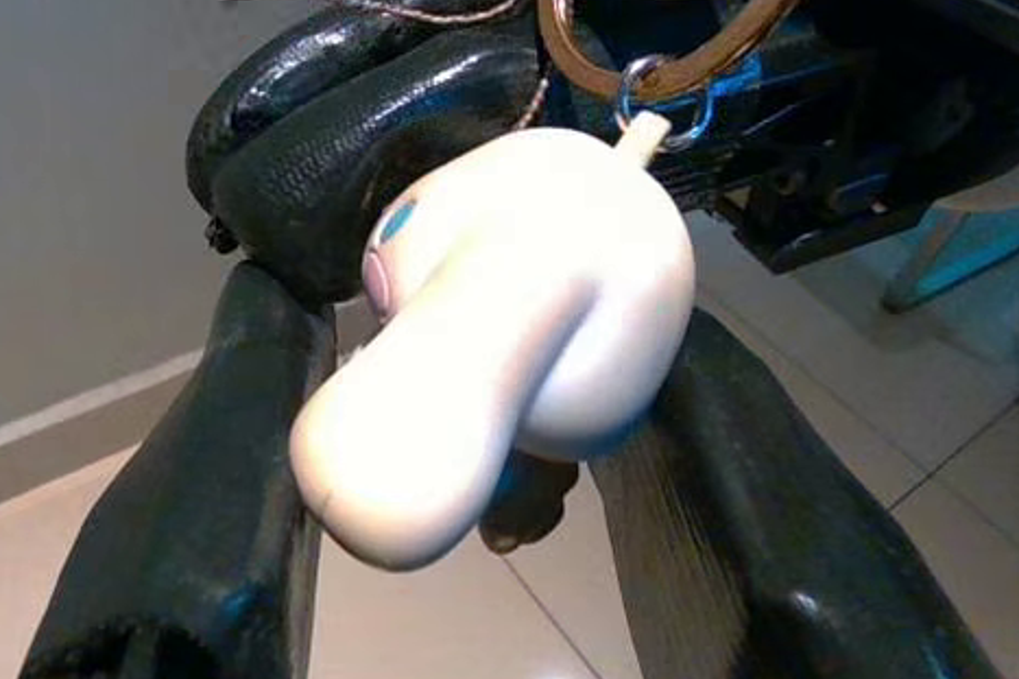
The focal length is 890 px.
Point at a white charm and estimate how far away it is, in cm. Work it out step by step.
Position in the image: (500, 346)
Edge pixels: (297, 480), (665, 192)
Size in the image = sqrt((665 - 297)^2 + (480 - 192)^2) = 467 px
Physical size ≈ 3.7 cm
Depth = focal length * physical size / size in the image = 890 * 3.7 / 467 = 7.1 cm
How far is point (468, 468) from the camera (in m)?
0.061
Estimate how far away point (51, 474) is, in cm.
95.1
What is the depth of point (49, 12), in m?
0.651
